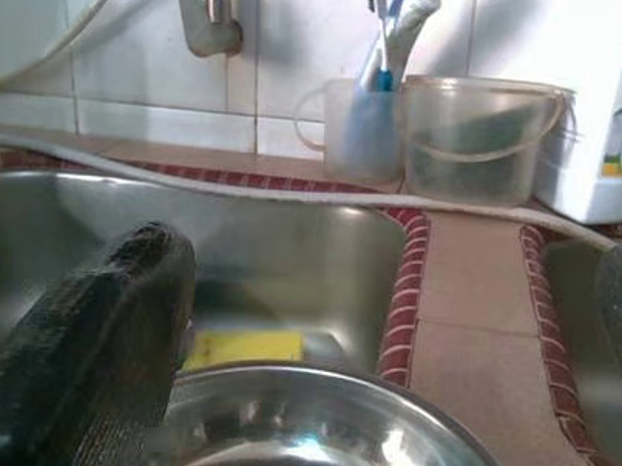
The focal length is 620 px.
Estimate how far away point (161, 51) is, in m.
0.593
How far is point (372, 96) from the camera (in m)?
0.506
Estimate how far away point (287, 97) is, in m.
0.587
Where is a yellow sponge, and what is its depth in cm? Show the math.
Position in the image: (213, 349)
Edge pixels: (192, 351), (301, 341)
Apparent size = √((301 - 192)² + (351 - 341)²) = 109 px
True size ≈ 9.2 cm
Depth = focal length × true size / apparent size = 620 × 9.2 / 109 = 52.3 cm
